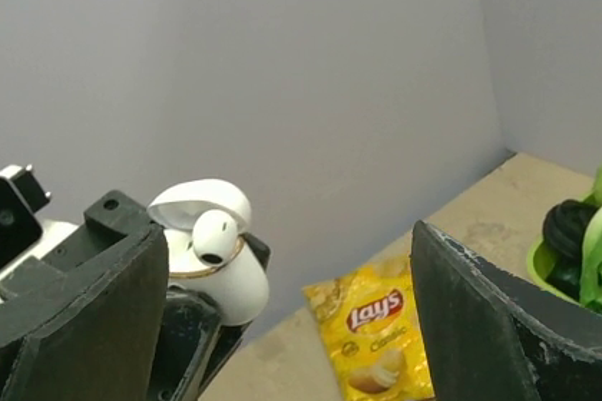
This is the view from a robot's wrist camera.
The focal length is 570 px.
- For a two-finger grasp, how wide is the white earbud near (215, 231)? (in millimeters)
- approximately 15 millimeters
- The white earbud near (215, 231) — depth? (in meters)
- approximately 0.185 meters
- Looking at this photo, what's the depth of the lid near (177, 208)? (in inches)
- approximately 8.3 inches
